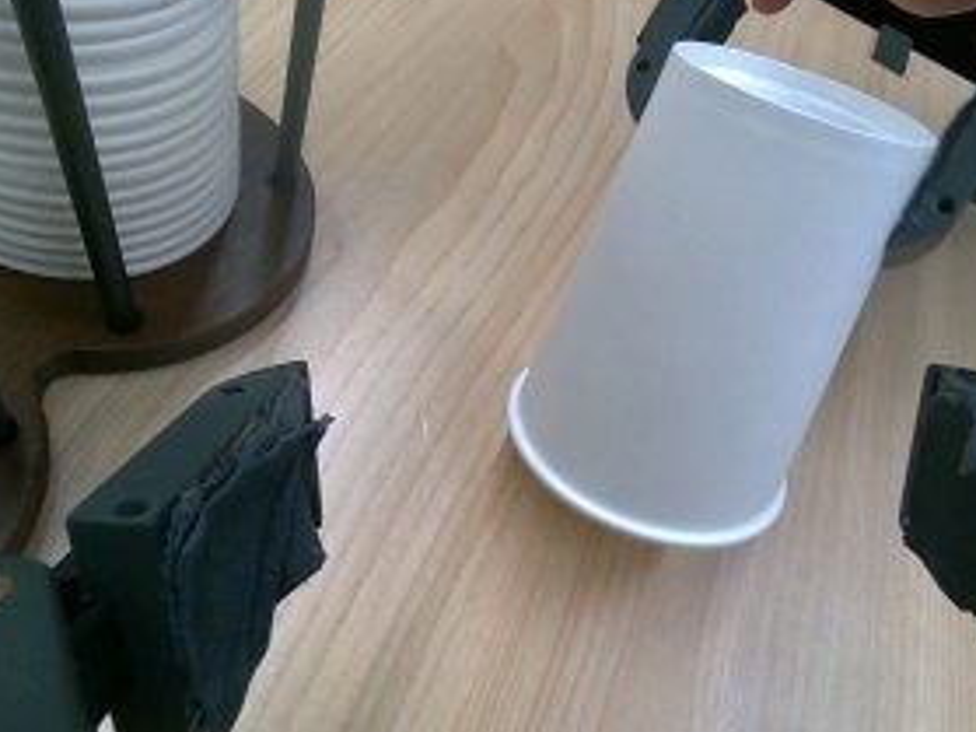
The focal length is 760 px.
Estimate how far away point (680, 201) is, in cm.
14.3
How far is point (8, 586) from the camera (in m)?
0.06
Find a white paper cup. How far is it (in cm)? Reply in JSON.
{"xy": [666, 394], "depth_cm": 15.7}
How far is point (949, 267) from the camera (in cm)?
33.5
